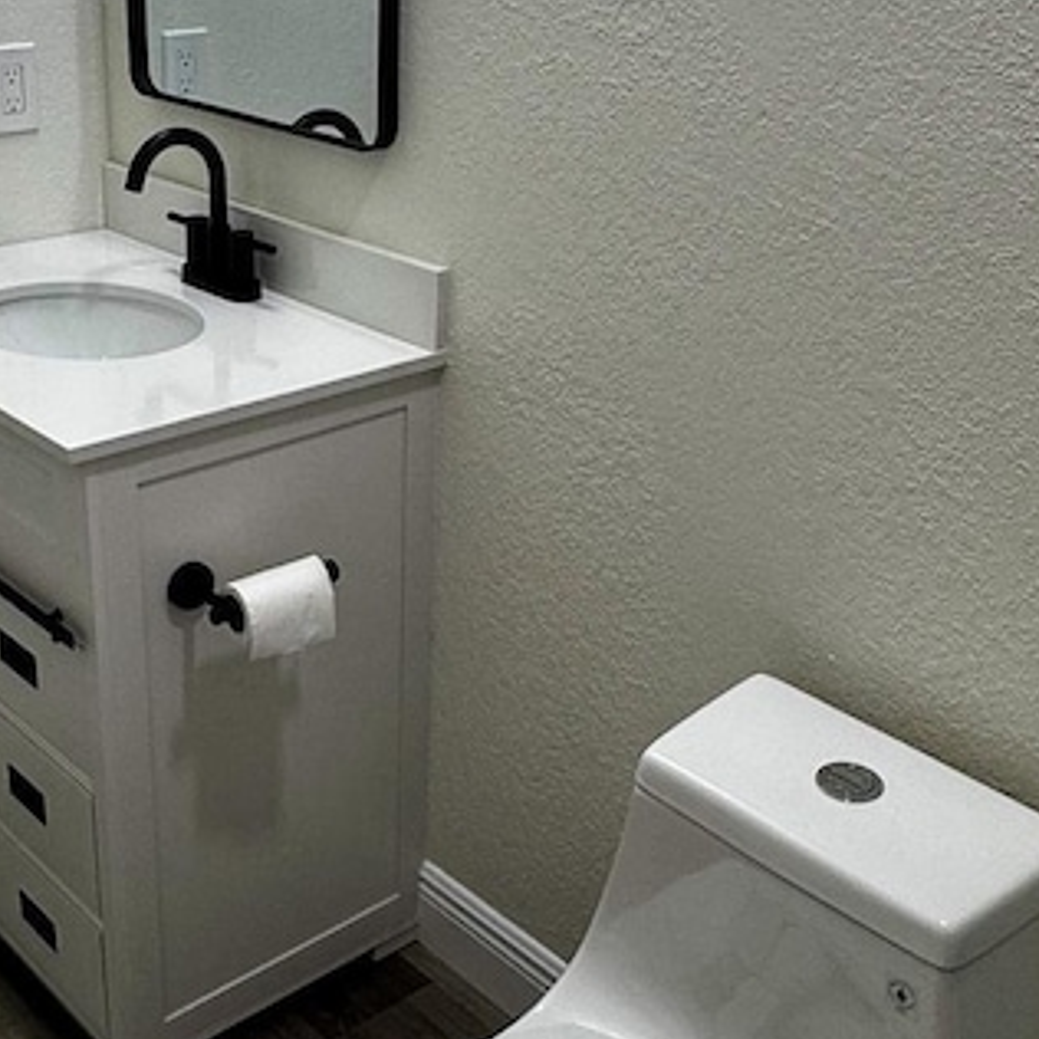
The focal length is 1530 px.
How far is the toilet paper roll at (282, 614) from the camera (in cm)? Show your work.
Opposite edges: (238, 631), (335, 599)
Real size ≈ 10.9 cm
Size in pixels = sqrt((335 - 238)^2 + (631 - 599)^2) = 102 px
Distance from the camera = focal length * real size / size in pixels = 1530 * 10.9 / 102 = 163.5 cm
